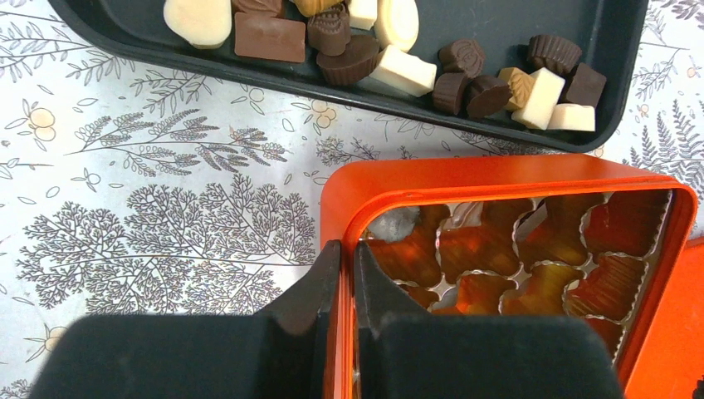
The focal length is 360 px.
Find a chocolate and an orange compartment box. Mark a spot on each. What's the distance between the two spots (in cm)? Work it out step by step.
Chocolate: at (462, 57), depth ≈ 21.8 cm
Orange compartment box: at (377, 186), depth ≈ 15.0 cm
Difference in the image plane ≈ 10.0 cm
Depth difference = 21.8 - 15.0 = 6.8 cm
Straight-line distance = √(difference in the image plane² + depth difference²) = √(10.0² + 6.8²) = 12.1 cm
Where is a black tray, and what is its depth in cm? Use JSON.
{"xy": [120, 25], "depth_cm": 17.9}
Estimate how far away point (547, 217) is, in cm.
21.3
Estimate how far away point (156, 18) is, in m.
0.183
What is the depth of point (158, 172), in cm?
19.5
